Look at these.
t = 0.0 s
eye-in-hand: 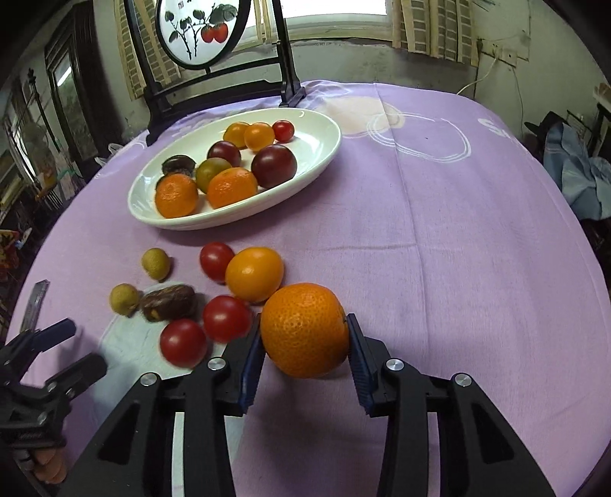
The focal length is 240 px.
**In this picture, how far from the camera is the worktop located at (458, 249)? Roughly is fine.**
16cm

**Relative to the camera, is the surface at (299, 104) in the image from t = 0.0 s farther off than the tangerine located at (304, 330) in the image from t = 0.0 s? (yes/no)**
Yes

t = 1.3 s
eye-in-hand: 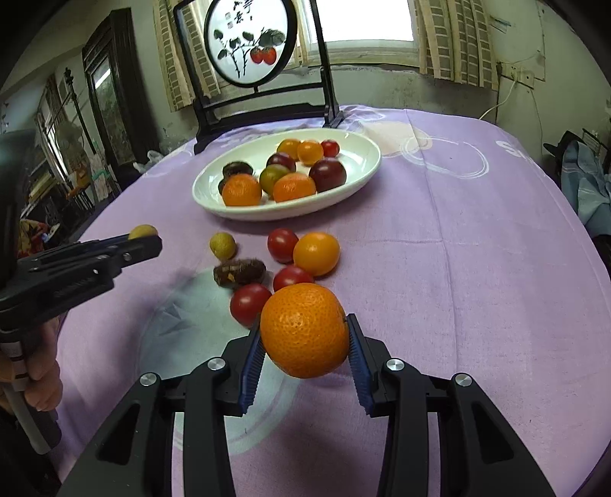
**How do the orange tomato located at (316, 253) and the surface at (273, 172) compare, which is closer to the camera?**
The orange tomato located at (316, 253)

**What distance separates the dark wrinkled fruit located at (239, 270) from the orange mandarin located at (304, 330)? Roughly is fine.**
9cm

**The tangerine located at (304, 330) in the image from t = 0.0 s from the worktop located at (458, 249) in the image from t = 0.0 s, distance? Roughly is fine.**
14cm

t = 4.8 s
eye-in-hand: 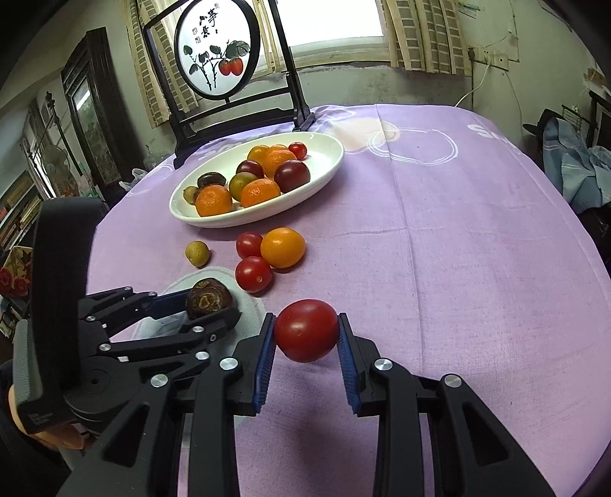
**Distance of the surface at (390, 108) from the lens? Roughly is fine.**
44cm

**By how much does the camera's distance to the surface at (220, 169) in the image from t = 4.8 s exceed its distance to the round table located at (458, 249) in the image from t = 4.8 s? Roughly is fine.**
20cm

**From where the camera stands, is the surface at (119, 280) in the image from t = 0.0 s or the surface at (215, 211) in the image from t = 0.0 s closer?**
The surface at (215, 211) in the image from t = 0.0 s

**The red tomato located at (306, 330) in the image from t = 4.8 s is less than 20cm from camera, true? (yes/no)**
Yes

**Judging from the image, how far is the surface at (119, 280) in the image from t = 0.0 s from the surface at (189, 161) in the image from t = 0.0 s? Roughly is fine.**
16cm

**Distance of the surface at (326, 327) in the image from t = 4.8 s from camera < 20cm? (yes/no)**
Yes

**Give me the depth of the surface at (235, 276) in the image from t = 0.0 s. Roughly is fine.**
14cm

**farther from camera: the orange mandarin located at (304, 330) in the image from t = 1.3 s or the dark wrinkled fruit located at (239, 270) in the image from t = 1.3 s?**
The dark wrinkled fruit

